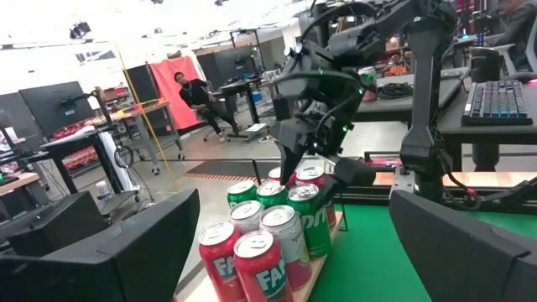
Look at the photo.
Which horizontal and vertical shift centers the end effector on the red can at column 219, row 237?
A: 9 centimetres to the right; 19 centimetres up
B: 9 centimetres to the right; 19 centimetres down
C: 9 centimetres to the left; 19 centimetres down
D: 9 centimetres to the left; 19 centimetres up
C
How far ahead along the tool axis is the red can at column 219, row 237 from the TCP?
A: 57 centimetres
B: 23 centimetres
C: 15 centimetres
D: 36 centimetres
B
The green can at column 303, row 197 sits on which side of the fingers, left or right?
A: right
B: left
A
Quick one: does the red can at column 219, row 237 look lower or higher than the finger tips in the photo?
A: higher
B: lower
B
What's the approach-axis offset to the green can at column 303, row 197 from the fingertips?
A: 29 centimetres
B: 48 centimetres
A
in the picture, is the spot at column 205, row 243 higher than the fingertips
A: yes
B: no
B
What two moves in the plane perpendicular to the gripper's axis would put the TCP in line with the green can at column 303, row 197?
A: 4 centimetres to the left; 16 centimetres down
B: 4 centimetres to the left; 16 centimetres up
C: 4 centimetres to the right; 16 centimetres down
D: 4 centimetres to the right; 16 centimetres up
C
